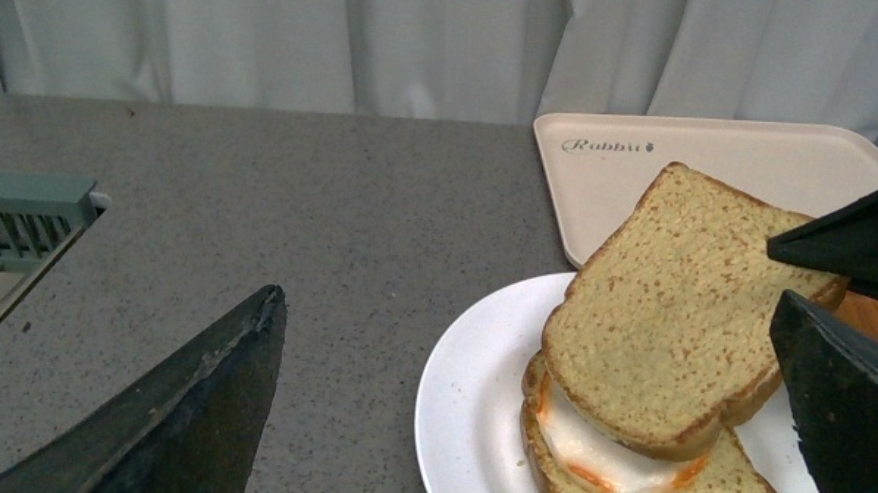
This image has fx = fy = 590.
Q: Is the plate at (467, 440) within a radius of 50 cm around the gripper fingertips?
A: Yes.
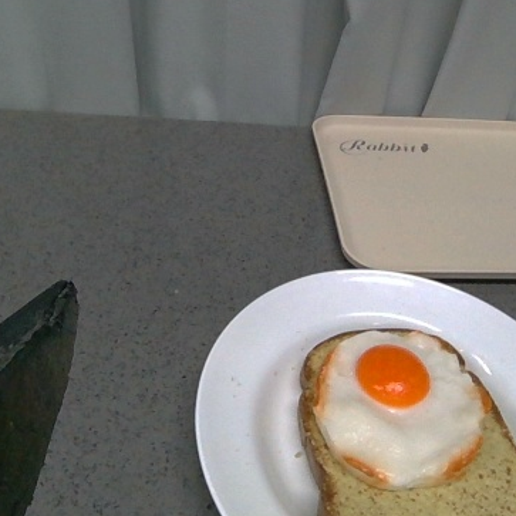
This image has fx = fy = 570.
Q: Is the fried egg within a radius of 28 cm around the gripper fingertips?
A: Yes.
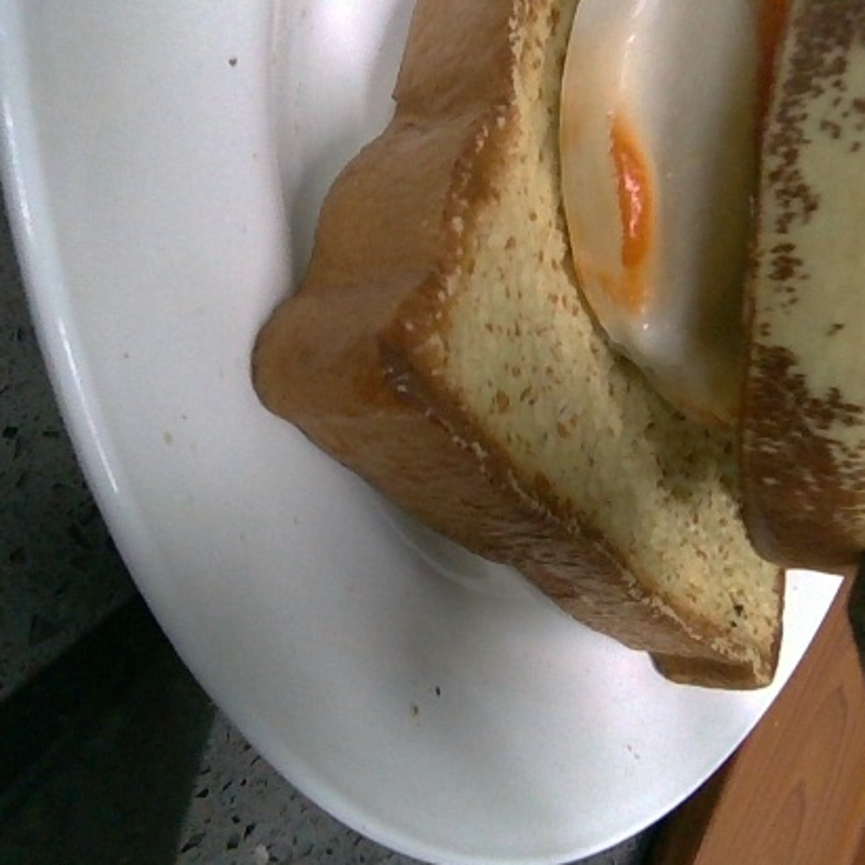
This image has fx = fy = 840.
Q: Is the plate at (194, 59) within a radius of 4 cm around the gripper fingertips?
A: No.
